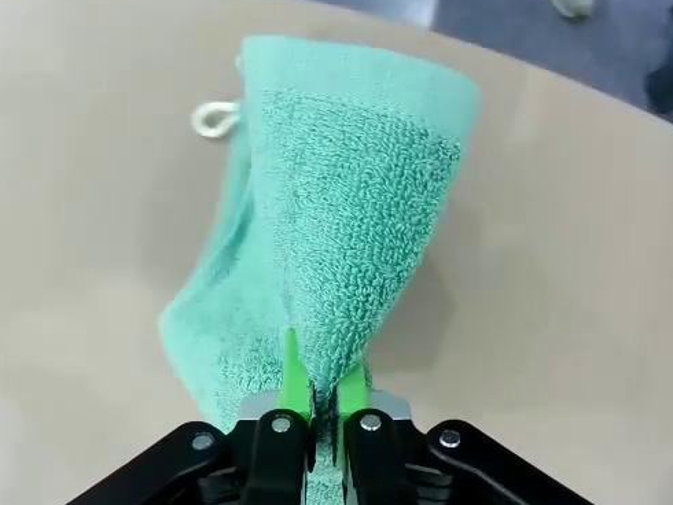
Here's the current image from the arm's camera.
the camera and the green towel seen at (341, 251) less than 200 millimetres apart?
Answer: yes
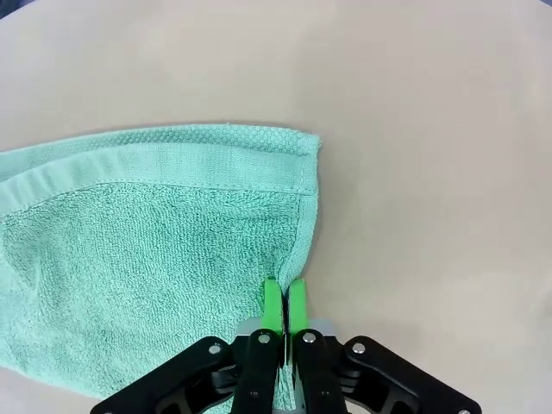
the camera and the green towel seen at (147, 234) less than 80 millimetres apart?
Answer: no
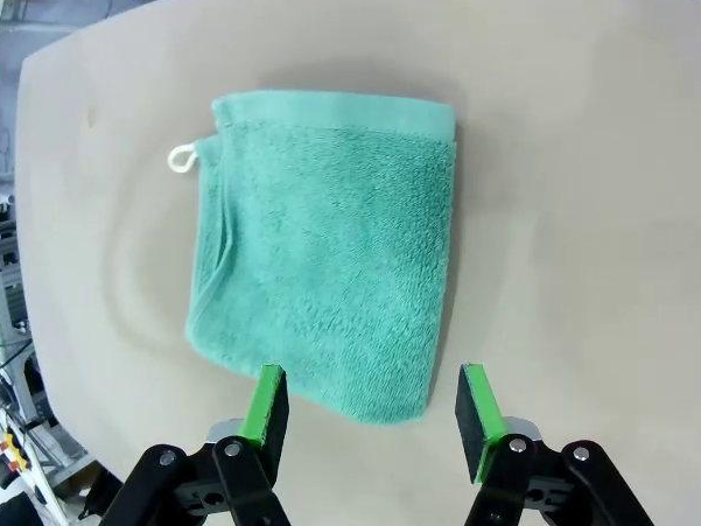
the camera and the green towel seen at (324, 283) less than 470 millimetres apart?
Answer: yes
